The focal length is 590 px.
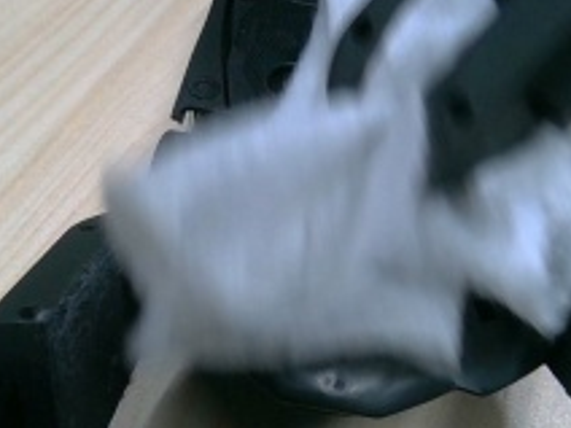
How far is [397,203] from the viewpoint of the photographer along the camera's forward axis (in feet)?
0.249

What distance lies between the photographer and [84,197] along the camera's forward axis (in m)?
0.139

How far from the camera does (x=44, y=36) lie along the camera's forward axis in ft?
0.558

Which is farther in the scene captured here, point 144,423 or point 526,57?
point 144,423

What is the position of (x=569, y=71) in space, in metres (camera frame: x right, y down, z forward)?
(0.034, -0.017, 0.070)

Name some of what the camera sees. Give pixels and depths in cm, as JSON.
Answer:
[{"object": "wipe", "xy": [308, 235], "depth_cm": 7.8}]

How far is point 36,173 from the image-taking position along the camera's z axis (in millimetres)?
143

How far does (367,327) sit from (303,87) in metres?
0.035

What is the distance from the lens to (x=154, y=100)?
0.156 metres

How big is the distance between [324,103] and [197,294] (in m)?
0.030

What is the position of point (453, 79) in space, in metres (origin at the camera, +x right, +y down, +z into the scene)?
(0.020, -0.016, 0.069)

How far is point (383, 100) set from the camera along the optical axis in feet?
0.239

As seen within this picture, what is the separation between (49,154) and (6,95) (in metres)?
0.026

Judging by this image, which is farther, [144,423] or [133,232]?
[144,423]

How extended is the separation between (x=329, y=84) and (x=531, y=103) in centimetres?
2.6

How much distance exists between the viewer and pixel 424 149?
0.073 m

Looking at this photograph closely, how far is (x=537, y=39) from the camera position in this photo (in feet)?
0.215

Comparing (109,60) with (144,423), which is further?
(109,60)
